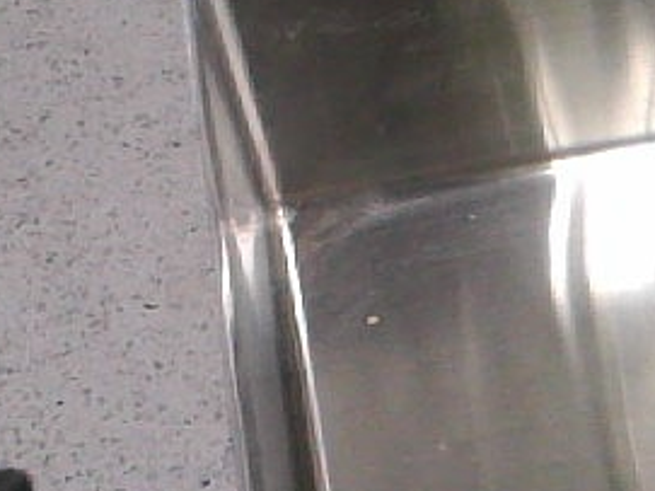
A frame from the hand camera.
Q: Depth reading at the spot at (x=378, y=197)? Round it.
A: 23 in
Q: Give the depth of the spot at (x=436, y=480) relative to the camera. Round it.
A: 20 in
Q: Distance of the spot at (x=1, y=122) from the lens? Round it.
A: 15 in
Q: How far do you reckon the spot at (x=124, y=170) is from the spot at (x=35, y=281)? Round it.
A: 2 in
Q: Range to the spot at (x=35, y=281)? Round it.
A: 14 in
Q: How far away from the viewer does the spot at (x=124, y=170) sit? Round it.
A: 15 in
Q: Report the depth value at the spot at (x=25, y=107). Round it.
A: 15 in
